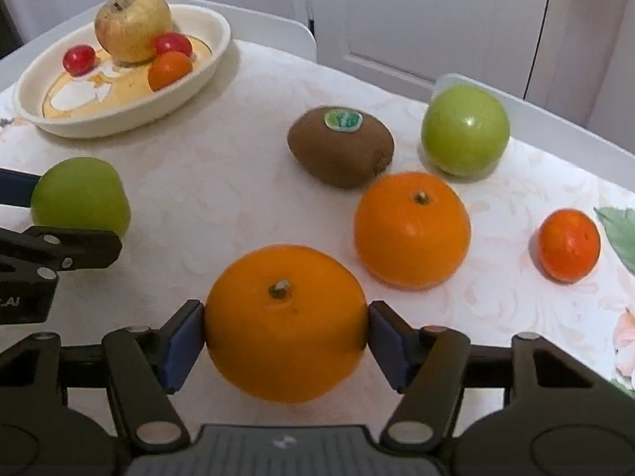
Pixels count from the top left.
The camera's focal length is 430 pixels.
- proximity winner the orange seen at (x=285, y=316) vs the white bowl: the orange
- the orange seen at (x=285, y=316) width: 51 mm
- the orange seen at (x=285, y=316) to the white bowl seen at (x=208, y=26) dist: 331 mm
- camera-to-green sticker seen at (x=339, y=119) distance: 240 mm
